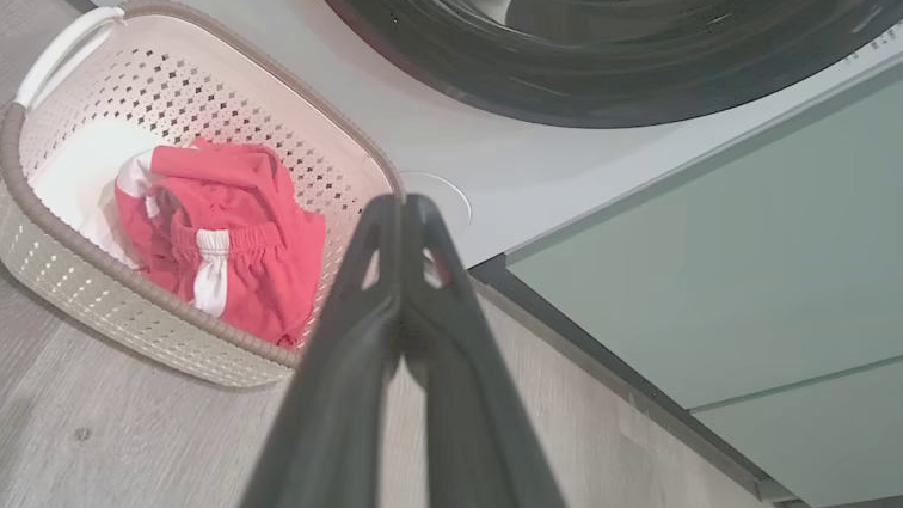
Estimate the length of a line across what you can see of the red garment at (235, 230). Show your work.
Actual size ≈ 17.5 cm
Opposite edges: (118, 181), (320, 267)
Apparent size = √((320 - 118)² + (267 - 181)²) = 220 px
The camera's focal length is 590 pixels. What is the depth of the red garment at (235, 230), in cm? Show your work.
Depth = focal length · actual size / apparent size = 590 · 17.5 / 220 = 46.9 cm
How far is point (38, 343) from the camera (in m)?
0.43
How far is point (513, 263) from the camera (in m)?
0.73
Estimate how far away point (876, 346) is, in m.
0.70
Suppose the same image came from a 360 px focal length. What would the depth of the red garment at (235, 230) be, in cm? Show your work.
Depth = focal length · actual size / apparent size = 360 · 17.5 / 220 = 28.6 cm
